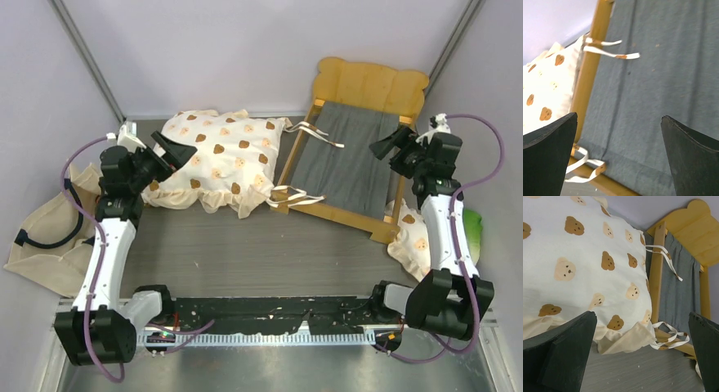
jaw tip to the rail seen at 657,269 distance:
42.1 cm
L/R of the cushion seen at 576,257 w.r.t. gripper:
left
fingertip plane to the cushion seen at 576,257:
13.7 cm
